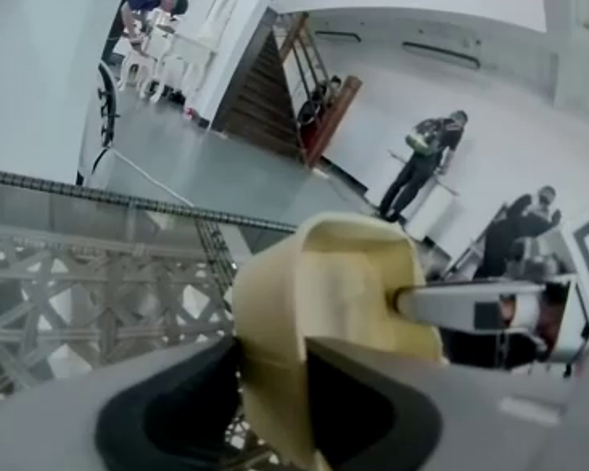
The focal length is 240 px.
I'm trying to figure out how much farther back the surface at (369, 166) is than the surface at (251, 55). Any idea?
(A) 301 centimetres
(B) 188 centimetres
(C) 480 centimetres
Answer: (B) 188 centimetres
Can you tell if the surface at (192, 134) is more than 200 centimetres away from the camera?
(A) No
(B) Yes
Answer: (A) No
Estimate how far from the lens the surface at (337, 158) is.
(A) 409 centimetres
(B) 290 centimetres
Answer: (A) 409 centimetres
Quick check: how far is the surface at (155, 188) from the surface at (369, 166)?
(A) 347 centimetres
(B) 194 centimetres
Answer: (A) 347 centimetres
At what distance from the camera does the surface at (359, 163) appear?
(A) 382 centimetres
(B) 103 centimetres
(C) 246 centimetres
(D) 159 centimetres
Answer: (A) 382 centimetres
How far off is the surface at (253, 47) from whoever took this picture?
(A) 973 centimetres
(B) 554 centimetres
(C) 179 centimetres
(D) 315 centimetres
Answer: (C) 179 centimetres
